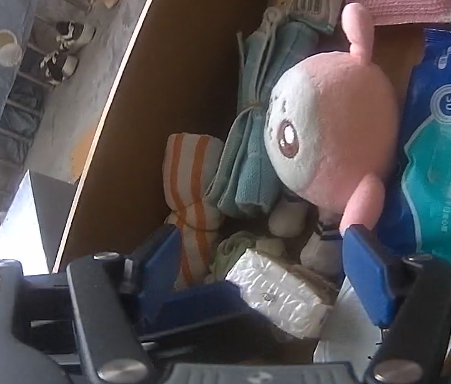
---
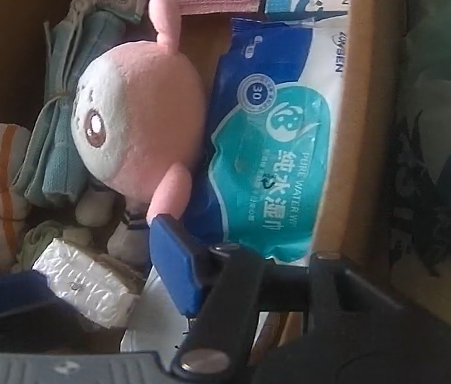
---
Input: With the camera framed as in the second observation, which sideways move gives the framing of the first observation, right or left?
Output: left
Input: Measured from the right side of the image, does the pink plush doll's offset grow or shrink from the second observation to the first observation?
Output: shrink
